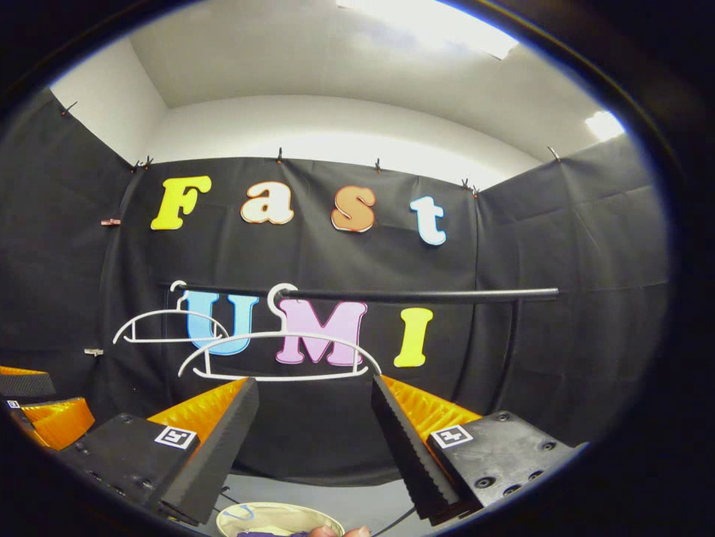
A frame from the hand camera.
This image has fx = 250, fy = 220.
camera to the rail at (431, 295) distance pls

It's roughly 0.301 m from the lens.

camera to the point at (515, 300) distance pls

It's roughly 0.248 m from the lens.

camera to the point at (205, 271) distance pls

It's roughly 0.811 m from the lens.

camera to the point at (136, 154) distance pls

It's roughly 0.910 m from the lens.

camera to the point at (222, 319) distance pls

It's roughly 0.795 m from the lens.

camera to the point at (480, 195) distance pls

It's roughly 1.270 m from the lens.

